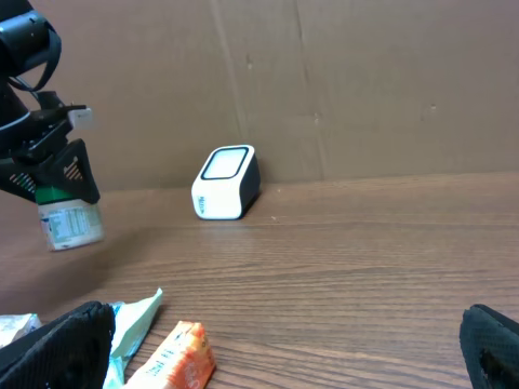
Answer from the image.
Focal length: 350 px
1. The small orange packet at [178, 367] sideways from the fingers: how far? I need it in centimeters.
left by 8.9
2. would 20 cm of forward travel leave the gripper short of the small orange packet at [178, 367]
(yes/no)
No.
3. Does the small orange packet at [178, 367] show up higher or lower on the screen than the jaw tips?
Lower.
